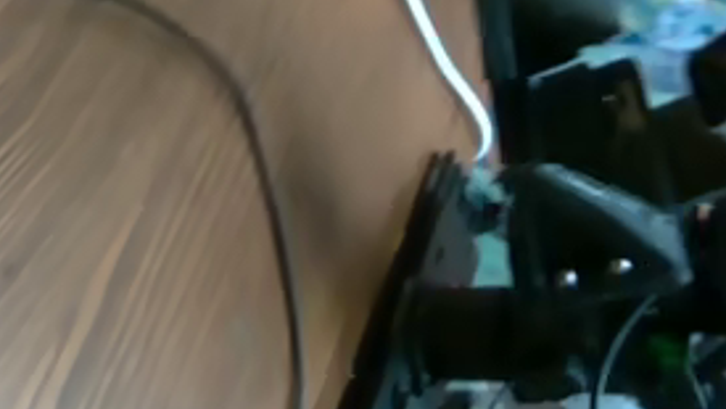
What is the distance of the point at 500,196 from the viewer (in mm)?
703

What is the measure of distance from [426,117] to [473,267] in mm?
123

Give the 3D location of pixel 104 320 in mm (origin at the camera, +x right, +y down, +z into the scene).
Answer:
(-121, 54, 395)

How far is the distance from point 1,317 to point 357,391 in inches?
10.10

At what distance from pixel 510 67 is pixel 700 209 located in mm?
113

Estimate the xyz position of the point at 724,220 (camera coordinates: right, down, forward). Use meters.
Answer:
(0.166, 0.007, 0.405)

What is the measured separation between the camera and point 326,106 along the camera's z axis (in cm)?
56.5

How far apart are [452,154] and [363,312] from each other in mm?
167

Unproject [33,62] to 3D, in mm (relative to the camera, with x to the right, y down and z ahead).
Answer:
(-147, -64, 373)

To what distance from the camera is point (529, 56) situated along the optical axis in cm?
40.2

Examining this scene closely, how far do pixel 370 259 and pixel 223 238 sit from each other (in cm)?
15.0

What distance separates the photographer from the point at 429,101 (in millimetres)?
685

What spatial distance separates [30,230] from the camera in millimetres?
365

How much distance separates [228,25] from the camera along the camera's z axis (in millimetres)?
488

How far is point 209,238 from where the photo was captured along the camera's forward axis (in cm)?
46.0

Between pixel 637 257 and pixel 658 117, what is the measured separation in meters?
0.084

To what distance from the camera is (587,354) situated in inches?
18.95

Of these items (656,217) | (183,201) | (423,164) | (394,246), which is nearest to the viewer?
(656,217)

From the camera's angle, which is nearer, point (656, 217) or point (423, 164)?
point (656, 217)

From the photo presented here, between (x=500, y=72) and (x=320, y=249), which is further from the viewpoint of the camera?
(x=320, y=249)

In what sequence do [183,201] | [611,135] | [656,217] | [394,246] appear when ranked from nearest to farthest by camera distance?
[656,217], [611,135], [183,201], [394,246]

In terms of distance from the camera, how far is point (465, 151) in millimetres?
734

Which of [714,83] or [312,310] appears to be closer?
[714,83]
